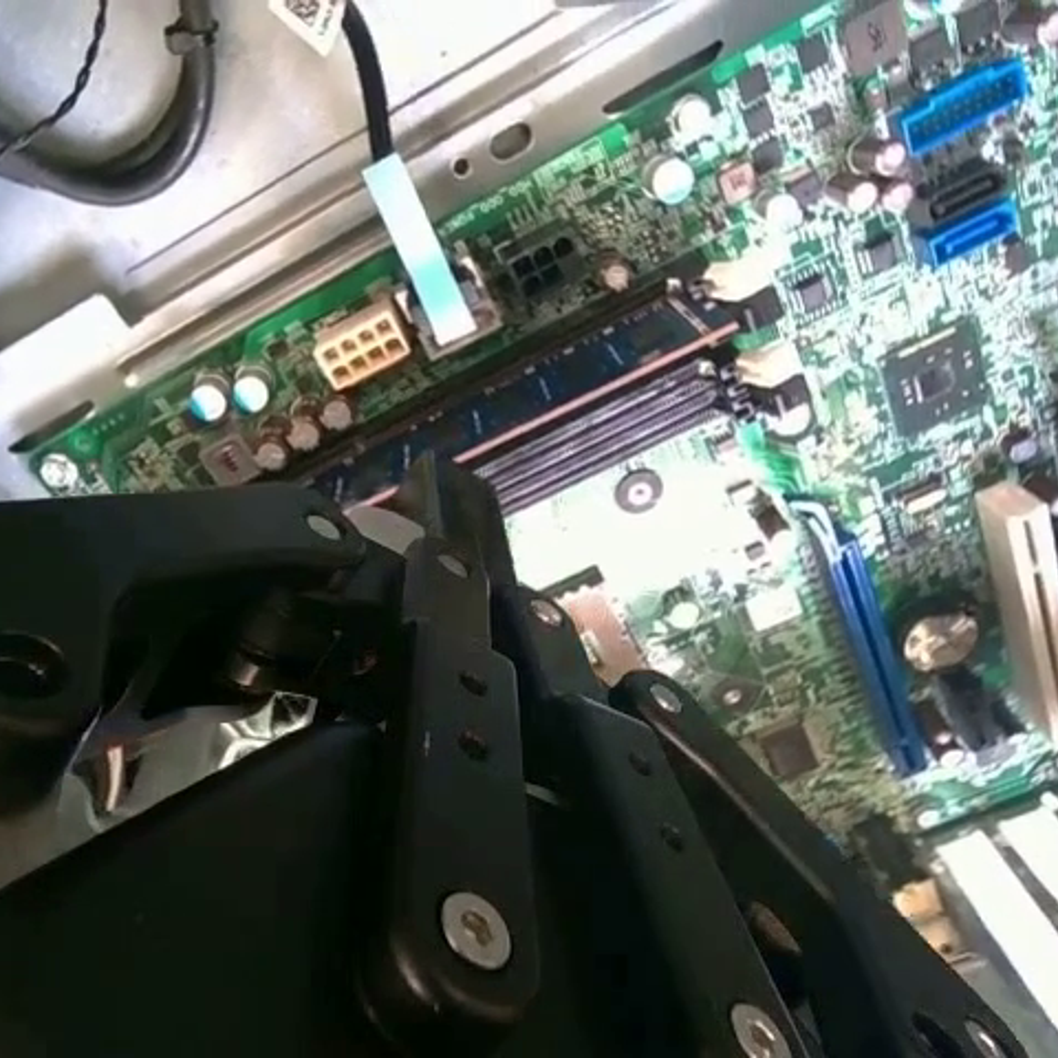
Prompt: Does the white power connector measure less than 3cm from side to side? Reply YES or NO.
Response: YES

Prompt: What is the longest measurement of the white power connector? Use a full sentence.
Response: The length of the white power connector is about 2.0cm.

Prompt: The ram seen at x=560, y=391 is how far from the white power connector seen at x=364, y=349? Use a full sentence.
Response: The Euclidean distance from the white power connector to the ram measures 4.2cm.

